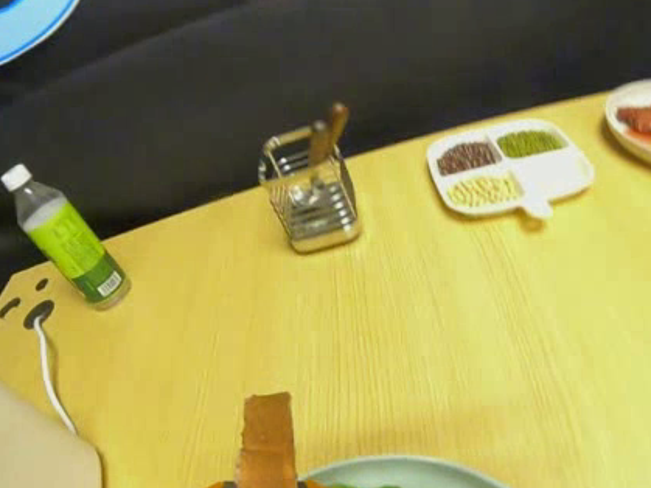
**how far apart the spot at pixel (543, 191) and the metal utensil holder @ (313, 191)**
22.0 cm.

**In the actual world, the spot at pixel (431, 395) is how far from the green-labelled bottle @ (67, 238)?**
42.5 cm.

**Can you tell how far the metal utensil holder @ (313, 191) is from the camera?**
47.4 cm.

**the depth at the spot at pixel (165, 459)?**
35.3 cm.

